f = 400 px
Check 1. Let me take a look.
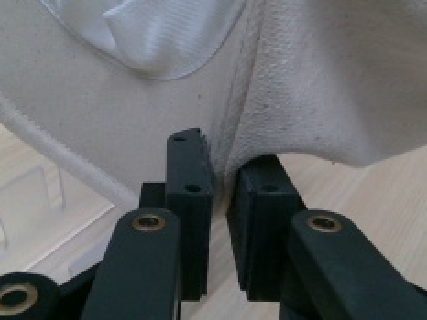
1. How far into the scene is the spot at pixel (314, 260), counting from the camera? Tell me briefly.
It's 68 mm away.
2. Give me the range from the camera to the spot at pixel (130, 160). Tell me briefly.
Close to 161 mm.
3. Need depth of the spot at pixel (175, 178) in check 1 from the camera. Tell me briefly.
Maybe 88 mm.
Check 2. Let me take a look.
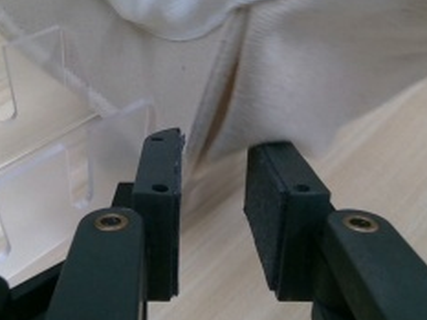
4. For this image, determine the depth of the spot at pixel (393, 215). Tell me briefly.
The camera is 227 mm from the spot at pixel (393, 215).
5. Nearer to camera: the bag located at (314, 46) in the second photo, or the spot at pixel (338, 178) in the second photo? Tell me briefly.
The bag located at (314, 46) in the second photo, I think.
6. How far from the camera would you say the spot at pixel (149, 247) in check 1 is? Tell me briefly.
Around 68 mm.
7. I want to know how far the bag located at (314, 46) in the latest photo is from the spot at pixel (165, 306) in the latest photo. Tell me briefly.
~128 mm
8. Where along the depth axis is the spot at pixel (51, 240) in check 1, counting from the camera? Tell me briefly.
Roughly 243 mm from the viewpoint.
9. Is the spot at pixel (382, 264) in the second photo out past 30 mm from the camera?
Yes
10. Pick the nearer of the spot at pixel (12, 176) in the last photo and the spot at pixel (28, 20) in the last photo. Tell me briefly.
The spot at pixel (12, 176) in the last photo, it seems.
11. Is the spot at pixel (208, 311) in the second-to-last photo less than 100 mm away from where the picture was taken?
No
